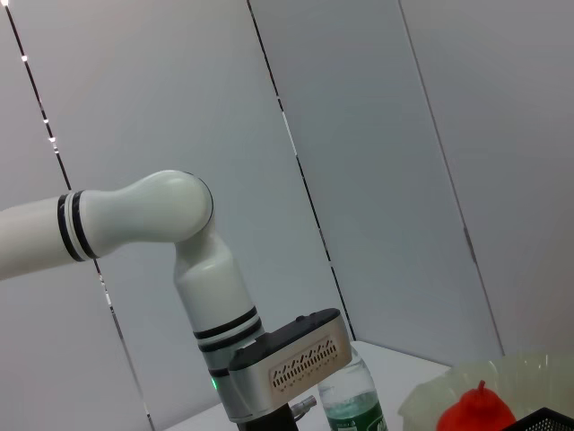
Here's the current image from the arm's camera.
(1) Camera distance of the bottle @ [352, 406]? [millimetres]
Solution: 571 mm
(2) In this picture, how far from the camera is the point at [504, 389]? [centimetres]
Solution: 64.3 cm
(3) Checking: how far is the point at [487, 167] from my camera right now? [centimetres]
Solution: 62.6 cm
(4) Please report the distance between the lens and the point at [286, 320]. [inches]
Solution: 40.4 in
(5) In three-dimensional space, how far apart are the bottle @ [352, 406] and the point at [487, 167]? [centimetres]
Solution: 30.5 cm
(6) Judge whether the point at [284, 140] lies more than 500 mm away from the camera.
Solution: yep
